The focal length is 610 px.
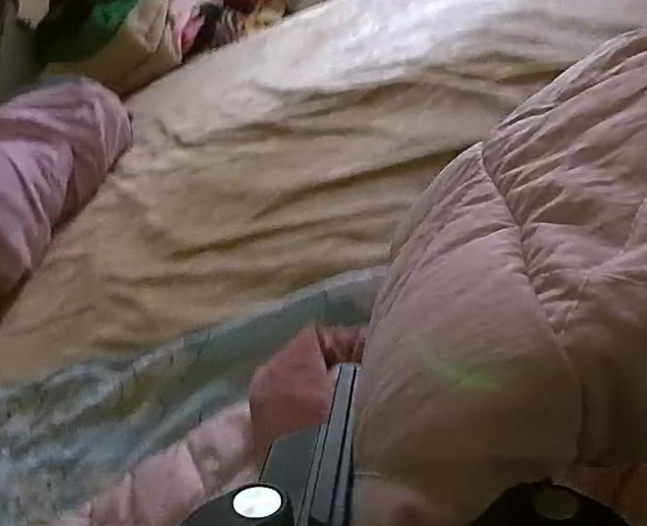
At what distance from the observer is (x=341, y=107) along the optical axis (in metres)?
0.797

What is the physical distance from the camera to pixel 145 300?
651mm

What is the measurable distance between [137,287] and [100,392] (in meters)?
0.170

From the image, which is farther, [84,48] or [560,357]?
[84,48]

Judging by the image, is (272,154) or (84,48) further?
(84,48)

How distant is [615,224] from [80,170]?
112.2 centimetres

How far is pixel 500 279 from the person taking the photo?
86mm

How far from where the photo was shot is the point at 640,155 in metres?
0.095

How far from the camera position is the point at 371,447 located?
0.081 meters

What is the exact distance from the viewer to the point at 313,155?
72.1 centimetres

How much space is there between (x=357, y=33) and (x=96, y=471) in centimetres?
91.2

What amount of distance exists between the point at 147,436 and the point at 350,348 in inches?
7.80

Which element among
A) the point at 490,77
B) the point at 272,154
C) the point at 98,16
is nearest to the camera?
the point at 490,77

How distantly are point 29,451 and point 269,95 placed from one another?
71.5 centimetres

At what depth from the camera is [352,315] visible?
1.453ft

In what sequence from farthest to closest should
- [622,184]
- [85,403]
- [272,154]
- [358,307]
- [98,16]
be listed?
[98,16], [272,154], [85,403], [358,307], [622,184]

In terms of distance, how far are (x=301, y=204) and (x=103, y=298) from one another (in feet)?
0.928

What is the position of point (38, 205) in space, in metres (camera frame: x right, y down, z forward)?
(-0.493, -0.092, 0.955)

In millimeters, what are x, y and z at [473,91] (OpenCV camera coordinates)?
(163, -189, 633)

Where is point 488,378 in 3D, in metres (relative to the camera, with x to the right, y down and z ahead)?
(0.021, 0.015, 0.073)

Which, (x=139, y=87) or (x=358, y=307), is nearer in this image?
(x=358, y=307)

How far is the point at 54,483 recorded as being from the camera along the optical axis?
482 millimetres

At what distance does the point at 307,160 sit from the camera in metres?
0.721
